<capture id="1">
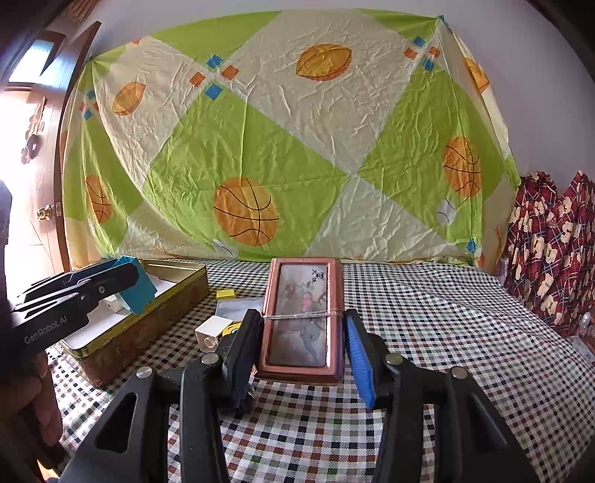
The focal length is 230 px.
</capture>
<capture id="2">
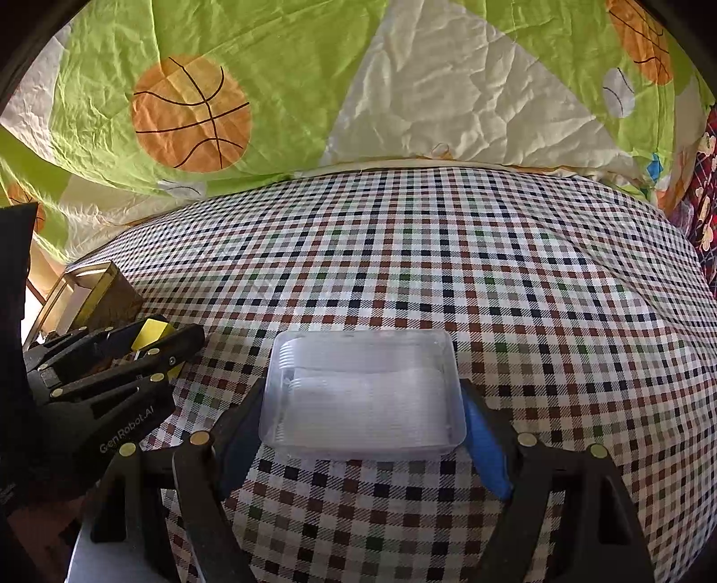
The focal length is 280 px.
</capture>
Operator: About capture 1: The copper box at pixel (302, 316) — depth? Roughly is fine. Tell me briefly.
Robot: It's roughly 11 cm from the lens.
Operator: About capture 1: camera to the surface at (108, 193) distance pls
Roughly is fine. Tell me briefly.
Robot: Roughly 49 cm from the viewpoint.
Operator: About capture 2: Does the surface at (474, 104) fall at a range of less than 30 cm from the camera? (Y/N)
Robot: Y
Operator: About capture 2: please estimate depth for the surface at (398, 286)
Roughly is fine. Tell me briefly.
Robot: Its depth is about 17 cm.
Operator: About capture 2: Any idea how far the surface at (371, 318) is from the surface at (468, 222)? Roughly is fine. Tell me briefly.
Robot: That's roughly 12 cm.
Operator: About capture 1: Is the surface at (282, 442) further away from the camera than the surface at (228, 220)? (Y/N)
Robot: N
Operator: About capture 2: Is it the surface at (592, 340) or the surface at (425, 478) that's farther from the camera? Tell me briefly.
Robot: The surface at (592, 340) is deeper.
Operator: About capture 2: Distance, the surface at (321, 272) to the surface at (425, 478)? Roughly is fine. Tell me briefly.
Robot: About 14 cm, straight-line.
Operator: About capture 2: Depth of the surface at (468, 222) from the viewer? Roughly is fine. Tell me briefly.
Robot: Approximately 20 cm.
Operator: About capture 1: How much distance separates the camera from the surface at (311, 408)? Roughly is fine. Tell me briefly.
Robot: About 17 cm from the camera.
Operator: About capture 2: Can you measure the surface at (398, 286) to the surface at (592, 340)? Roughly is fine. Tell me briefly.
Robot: Around 13 cm, point to point.
